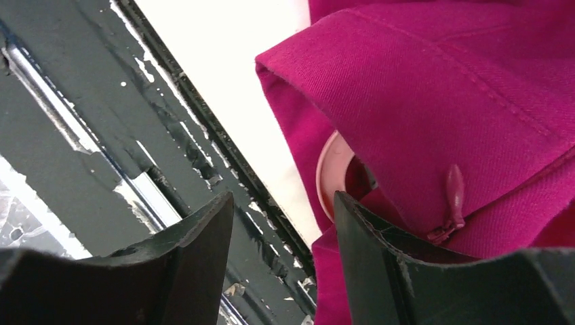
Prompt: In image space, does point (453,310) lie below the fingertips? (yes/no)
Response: yes

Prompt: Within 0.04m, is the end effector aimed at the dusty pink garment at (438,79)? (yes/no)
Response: no

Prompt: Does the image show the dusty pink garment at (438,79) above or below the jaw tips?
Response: above

